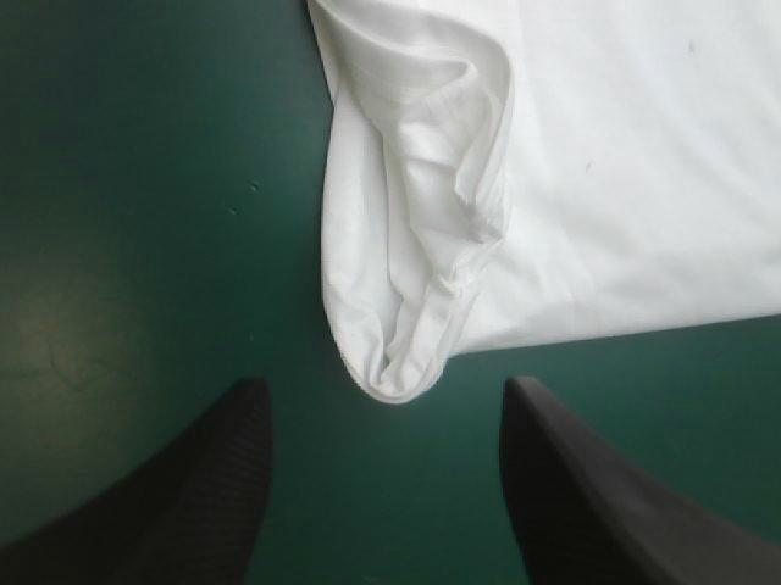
Input: need to line the fingers up with the cloth seen at (554, 171), which way, left or right?
Output: right
Input: how much further forward from the fingertips to the cloth seen at (554, 171)
In cm, please. Roughly is fine. Just the number.
Output: 16
Input: camera image wise should i go up or down to be aiming at the cloth seen at (554, 171)
Output: up
